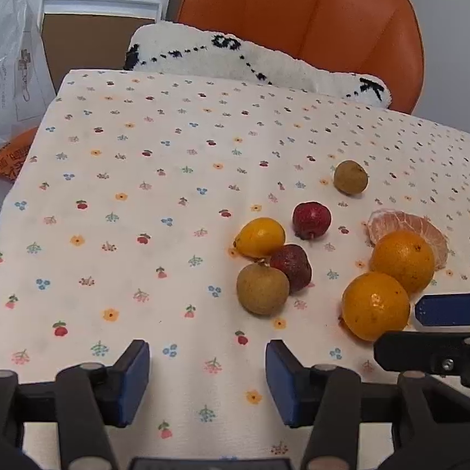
Quick one: is the olive-green fruit seen at (262, 288) under 10 mm wide?

no

How far does the camera sit from the dark red wrinkled fruit seen at (310, 216) in millimeters? Number only.

249

The olive-green fruit seen at (262, 288) is how far from the dark red wrinkled fruit seen at (310, 216) in millimeters? Number only.

74

